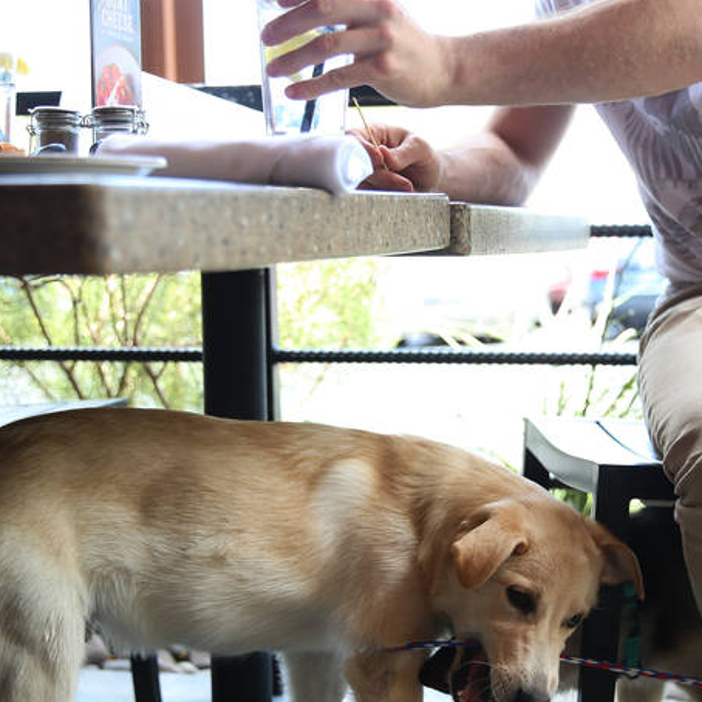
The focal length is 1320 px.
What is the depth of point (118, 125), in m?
1.633
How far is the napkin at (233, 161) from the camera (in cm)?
110.2
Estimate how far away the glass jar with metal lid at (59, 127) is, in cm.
153.7
